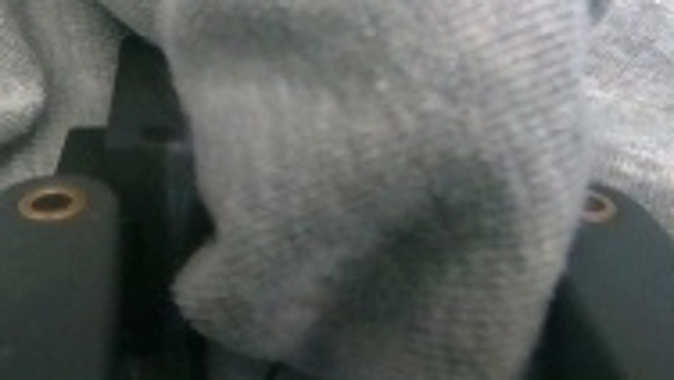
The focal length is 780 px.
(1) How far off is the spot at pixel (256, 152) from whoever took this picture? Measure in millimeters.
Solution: I'd say 76 mm.
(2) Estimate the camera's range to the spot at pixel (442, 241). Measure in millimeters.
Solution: 73 mm.
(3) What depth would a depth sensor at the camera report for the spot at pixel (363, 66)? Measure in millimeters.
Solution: It's about 71 mm away.
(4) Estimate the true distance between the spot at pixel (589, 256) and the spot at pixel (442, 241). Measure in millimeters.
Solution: About 16 mm, straight-line.
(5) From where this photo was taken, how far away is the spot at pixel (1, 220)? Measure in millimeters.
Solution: About 74 mm.
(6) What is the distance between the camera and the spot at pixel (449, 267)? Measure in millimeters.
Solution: Roughly 75 mm from the viewpoint.
